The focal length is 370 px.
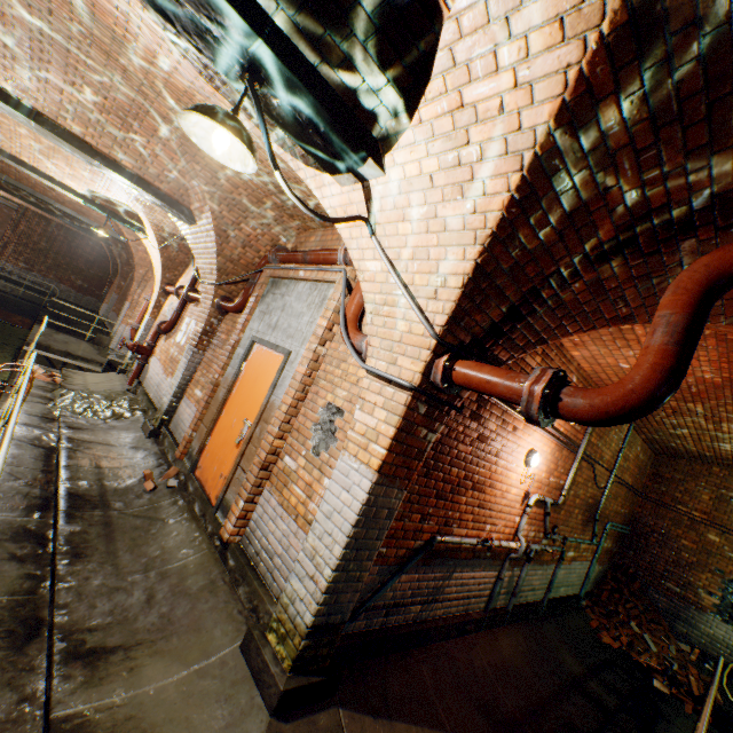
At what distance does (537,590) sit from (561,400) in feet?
19.7

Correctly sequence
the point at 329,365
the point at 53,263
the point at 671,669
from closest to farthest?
the point at 329,365
the point at 671,669
the point at 53,263

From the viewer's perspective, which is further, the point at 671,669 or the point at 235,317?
the point at 671,669

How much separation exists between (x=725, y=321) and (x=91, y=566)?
20.6 ft

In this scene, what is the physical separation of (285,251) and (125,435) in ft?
14.8

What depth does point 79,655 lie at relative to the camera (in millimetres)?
2756

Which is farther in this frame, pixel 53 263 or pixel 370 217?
pixel 53 263

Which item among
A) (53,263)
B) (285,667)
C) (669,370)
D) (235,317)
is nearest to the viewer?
(669,370)

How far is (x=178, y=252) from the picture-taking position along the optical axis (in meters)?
10.1

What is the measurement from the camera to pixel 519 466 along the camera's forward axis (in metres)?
4.89

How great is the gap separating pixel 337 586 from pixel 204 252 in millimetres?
6164

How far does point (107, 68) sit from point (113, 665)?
553 cm

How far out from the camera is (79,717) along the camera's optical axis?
2379 mm

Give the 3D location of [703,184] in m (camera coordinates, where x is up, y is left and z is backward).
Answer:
(1.00, -1.85, -2.01)

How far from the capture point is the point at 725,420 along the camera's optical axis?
19.2 ft

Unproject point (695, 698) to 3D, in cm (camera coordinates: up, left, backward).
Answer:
(-630, -626, -697)

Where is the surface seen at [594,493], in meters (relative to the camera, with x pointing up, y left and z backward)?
(-2.51, -4.53, -7.26)

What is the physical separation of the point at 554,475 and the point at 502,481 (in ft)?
5.39

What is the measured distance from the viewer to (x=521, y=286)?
262 centimetres

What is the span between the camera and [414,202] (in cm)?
258

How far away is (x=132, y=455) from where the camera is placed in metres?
6.09

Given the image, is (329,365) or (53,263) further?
(53,263)

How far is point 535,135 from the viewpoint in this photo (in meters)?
1.82
